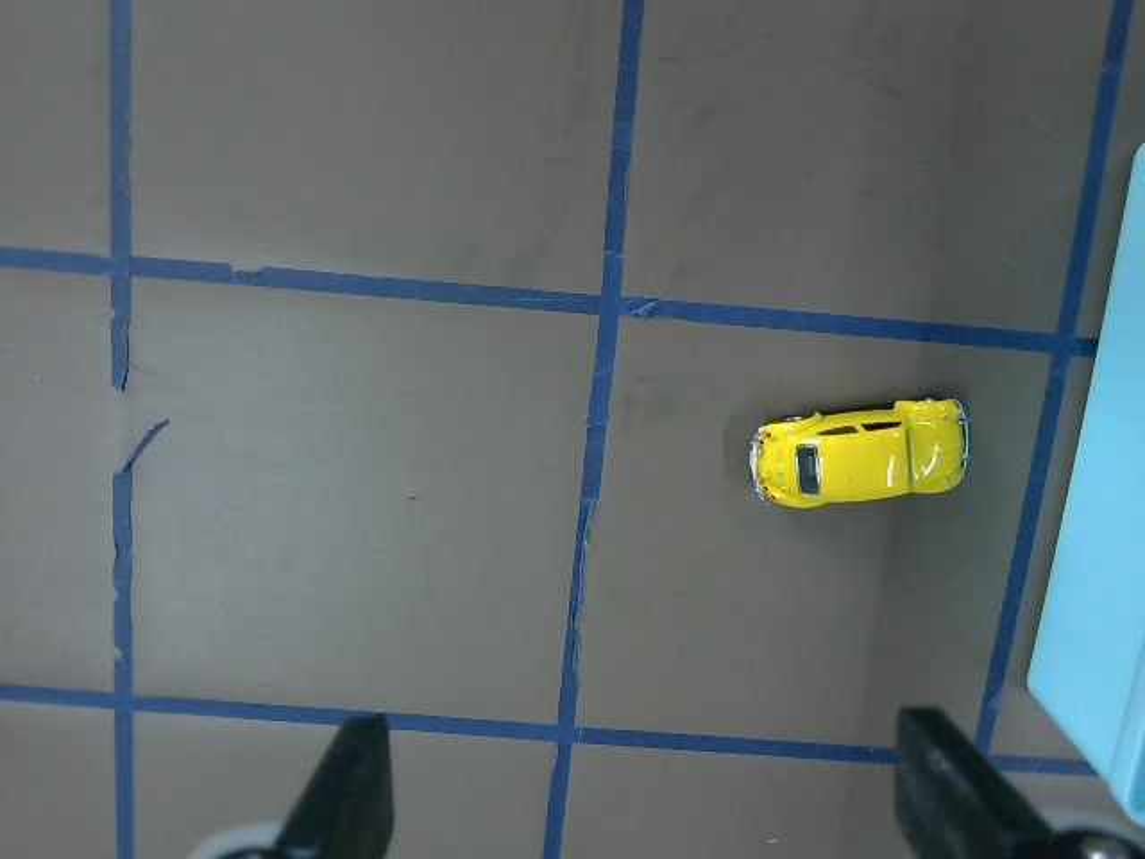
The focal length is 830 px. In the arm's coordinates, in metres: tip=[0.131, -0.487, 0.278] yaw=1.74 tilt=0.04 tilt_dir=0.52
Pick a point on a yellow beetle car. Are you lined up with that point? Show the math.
Yellow beetle car: at (907, 446)
Spot straight below the gripper: (594, 472)
Offset right in the picture: about 0.156 m
Offset up in the picture: about 0.015 m
Picture right, in the arm's axes = (cos(yaw), sin(yaw)) = (cos(1.74), sin(1.74)) = (-0.168, 0.986)
Picture up, in the arm's axes = (-sin(yaw), cos(yaw)) = (-0.986, -0.168)
Move = offset right * picture right + offset up * picture up = 0.156 * (-0.168, 0.986) + 0.015 * (-0.986, -0.168) = (-0.041, 0.151) m
Goal = tip + move = (0.131, -0.487) + (-0.041, 0.151) = (0.090, -0.336) m
Length of the move = sqrt((-0.041)^2 + 0.151^2) = 0.156 m
Lined up (within 0.02 m)? 0.156 >= 0.02, so no
